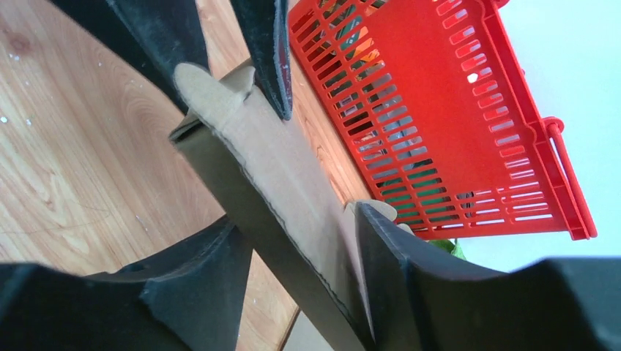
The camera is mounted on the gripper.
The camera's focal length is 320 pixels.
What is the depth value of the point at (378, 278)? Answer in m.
about 0.111m

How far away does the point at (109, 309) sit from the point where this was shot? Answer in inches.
about 1.9in

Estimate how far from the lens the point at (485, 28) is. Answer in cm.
about 31.2cm

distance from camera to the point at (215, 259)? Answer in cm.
about 9.0cm

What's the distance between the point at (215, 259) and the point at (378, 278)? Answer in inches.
about 2.2in

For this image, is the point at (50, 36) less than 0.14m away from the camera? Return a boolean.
false

